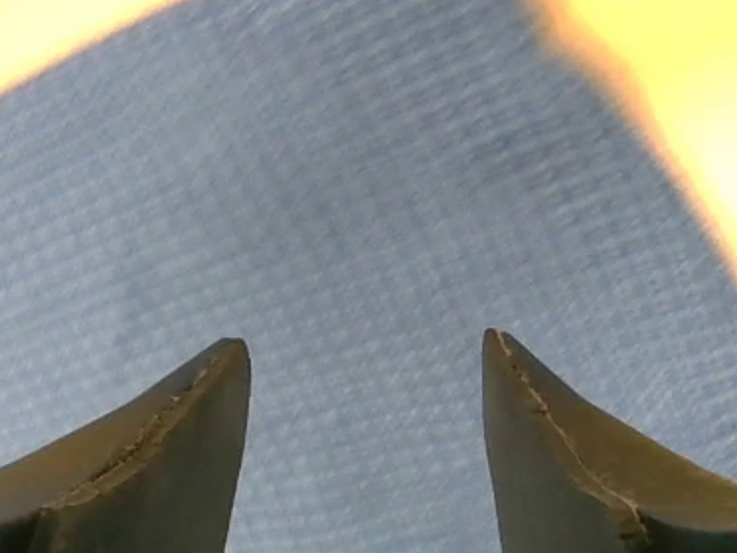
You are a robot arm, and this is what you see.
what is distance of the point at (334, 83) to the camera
23.3 centimeters.
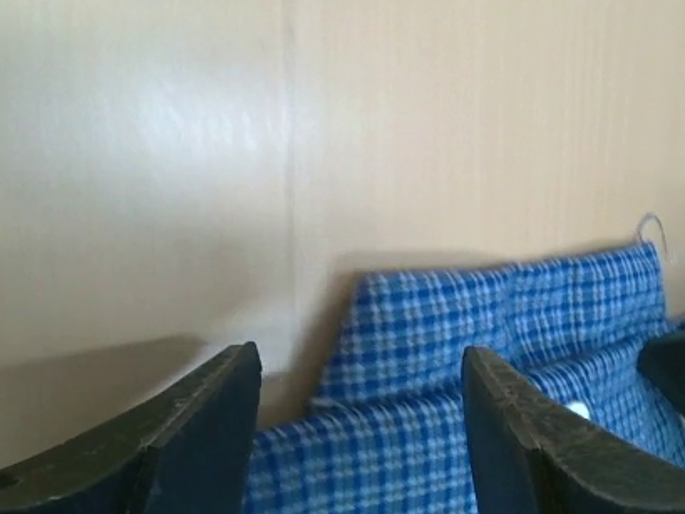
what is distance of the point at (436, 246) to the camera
20.0 centimeters.
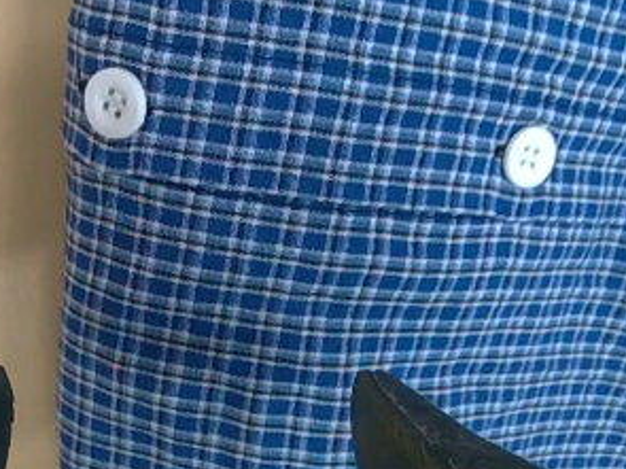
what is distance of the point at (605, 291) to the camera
20.7 centimeters.
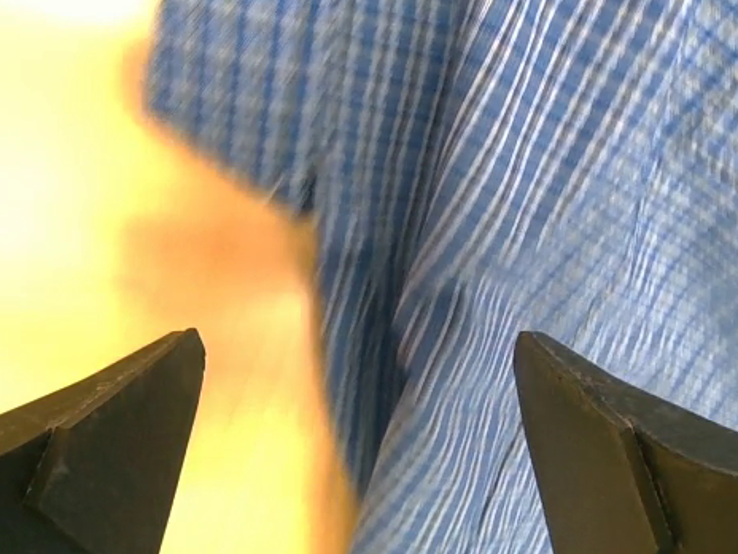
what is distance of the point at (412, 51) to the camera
15.6 centimeters.
